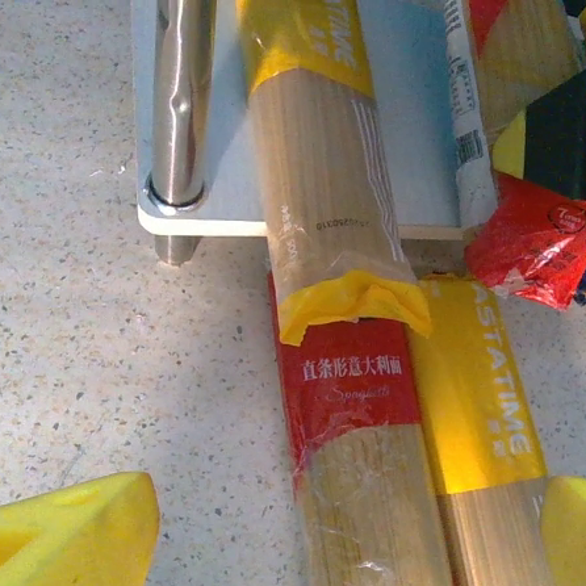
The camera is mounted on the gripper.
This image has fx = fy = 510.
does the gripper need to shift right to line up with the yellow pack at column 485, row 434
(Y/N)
Y

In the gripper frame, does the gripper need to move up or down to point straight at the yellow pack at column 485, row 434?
down

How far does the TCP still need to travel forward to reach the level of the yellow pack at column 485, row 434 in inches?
about 6.9 inches

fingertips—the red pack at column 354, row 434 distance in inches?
about 7.5 inches

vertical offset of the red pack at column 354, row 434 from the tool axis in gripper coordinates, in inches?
4.5 inches down

